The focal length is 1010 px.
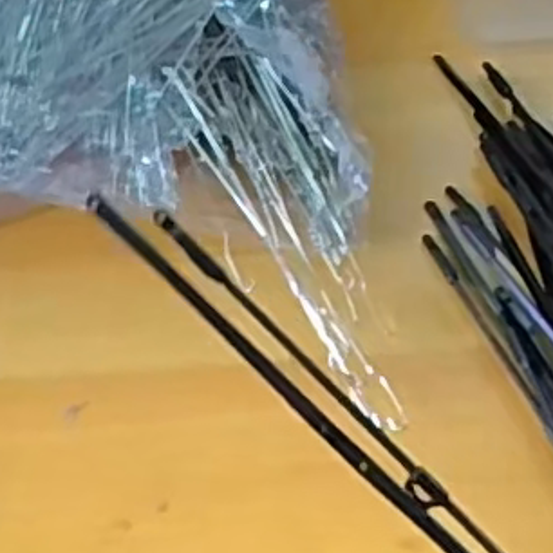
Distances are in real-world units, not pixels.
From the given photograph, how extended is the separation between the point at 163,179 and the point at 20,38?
0.09 meters

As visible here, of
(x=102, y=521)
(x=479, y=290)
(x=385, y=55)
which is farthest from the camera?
(x=385, y=55)

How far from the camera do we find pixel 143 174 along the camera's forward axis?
1.235 feet

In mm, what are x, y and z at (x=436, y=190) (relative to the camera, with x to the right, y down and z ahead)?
(65, -35, 411)

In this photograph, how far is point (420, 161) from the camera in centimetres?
41.9

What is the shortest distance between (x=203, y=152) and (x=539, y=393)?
150 mm

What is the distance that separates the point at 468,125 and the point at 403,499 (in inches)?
8.67

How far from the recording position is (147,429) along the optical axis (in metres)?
0.37

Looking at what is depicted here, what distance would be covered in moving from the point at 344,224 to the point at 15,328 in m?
0.13

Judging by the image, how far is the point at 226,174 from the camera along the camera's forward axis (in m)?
0.39

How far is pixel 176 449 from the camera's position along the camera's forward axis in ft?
1.19

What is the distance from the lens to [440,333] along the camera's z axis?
38.1cm

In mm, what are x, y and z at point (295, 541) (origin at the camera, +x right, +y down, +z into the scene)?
(6, 87, 345)

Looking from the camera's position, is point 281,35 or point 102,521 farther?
point 281,35

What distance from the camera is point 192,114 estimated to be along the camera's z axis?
1.279 ft

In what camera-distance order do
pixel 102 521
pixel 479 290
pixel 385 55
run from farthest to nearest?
pixel 385 55 > pixel 479 290 > pixel 102 521

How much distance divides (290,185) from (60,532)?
15.0cm

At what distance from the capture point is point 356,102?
0.44 metres

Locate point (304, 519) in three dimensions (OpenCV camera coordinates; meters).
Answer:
(0.009, 0.081, 0.347)

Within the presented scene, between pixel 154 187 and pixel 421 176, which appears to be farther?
pixel 421 176

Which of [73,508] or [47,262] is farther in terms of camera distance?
[47,262]

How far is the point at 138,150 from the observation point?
381mm

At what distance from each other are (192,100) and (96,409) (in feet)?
0.41
